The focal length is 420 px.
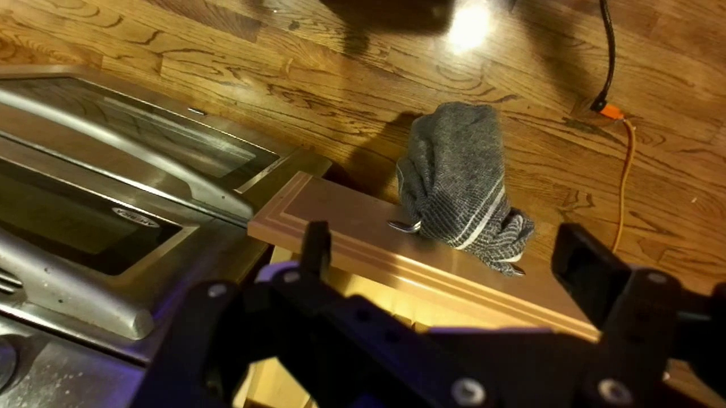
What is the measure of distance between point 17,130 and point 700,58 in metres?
1.470

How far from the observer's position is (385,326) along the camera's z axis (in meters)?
0.089

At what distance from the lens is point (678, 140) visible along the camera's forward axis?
3.662ft

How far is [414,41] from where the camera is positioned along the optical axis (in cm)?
109.9

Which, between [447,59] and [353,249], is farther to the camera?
[447,59]

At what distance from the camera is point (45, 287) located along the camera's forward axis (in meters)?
0.366

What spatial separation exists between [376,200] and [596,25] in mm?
974

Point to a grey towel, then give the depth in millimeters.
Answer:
(460,170), 424 millimeters

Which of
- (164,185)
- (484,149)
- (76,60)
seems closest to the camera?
(484,149)

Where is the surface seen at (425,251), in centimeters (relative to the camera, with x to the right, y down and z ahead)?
(4.8, 3.8, 33.9)

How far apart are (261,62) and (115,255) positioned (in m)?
0.803

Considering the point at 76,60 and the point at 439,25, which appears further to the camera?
the point at 76,60

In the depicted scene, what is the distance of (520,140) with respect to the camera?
3.777 ft

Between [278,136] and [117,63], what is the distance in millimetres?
500

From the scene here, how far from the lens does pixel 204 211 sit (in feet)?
2.090

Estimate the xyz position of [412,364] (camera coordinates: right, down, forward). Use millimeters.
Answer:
(8, 29, 75)

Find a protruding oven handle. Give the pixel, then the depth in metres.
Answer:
(135, 153), 0.648 metres

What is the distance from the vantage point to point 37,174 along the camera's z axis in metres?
0.575

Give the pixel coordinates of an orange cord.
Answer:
(626, 170)

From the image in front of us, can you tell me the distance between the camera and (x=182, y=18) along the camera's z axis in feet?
3.712
